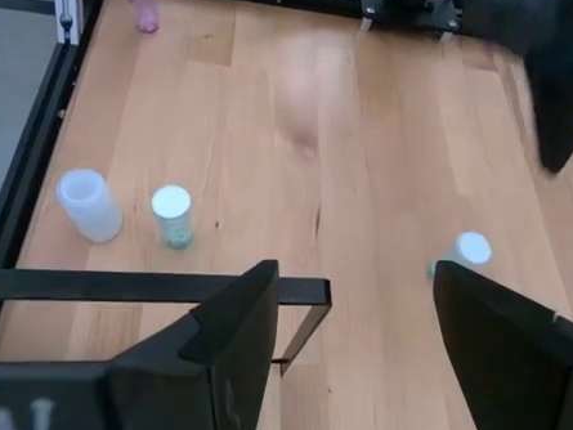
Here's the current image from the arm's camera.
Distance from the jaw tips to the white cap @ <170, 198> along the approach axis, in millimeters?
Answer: Around 185 millimeters.
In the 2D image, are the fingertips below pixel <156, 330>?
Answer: No.
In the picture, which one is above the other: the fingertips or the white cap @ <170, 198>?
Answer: The white cap @ <170, 198>.
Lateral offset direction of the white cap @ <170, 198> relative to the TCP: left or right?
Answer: Left.
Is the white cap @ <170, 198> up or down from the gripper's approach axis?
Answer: Down.
